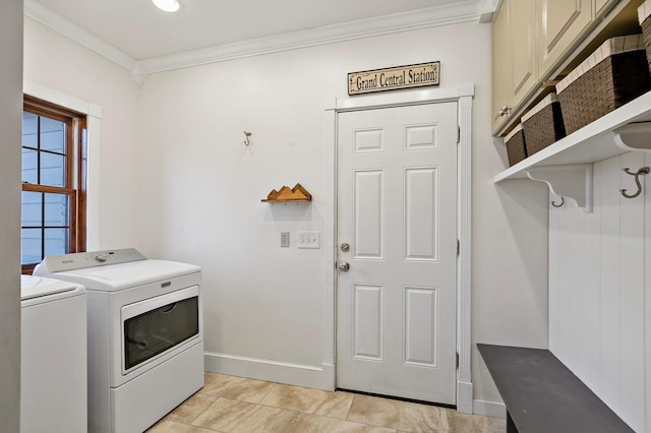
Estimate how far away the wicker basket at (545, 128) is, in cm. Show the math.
Endpoints: (554, 93), (527, 156)
Actual size ≈ 27.3 cm
Apparent size = √((554 − 527)² + (156 − 93)²) = 69 px
Focal length ≈ 320 px
Distance from the camera = focal length × actual size ÷ apparent size = 320 × 27.3 ÷ 69 = 126.6 cm
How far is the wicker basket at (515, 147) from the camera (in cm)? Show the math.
Endpoints: (520, 123), (509, 166)
Actual size ≈ 23.4 cm
Apparent size = √((520 − 509)² + (166 − 123)²) = 44 px
Distance from the camera = focal length × actual size ÷ apparent size = 320 × 23.4 ÷ 44 = 170.2 cm
